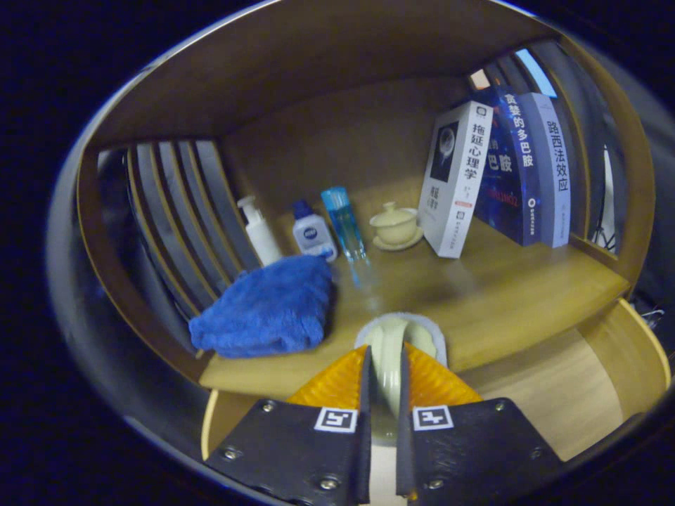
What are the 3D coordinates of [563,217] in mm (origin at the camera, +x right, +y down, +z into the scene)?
(292, -61, 190)

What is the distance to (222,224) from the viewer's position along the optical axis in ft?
1.276

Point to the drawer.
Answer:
(558, 393)

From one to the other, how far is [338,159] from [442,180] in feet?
0.676

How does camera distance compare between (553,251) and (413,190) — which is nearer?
(553,251)

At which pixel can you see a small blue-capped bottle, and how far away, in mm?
(312, 233), 396 mm

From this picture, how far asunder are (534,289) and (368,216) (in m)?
0.332

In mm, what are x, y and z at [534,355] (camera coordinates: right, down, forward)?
(156, 99, 118)

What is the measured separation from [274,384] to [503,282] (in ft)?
0.917

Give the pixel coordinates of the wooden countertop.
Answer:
(509,295)

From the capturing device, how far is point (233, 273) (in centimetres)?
37.8

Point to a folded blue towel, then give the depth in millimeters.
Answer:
[266, 316], 211 millimeters

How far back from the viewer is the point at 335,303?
0.291m

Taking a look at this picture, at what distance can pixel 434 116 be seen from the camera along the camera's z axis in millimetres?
344

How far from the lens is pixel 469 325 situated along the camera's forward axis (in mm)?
178

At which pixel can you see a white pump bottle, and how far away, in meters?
[260, 232], 0.403 meters

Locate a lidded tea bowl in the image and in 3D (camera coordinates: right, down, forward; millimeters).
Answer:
[395, 226], at (87, -46, 339)

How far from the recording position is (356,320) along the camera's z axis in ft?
0.810

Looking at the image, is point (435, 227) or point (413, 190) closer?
point (435, 227)

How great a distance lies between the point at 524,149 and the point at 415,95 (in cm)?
26.5

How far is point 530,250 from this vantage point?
23.6 cm

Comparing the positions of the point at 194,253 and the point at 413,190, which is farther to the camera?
the point at 413,190

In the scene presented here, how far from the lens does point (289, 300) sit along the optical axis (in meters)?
0.226
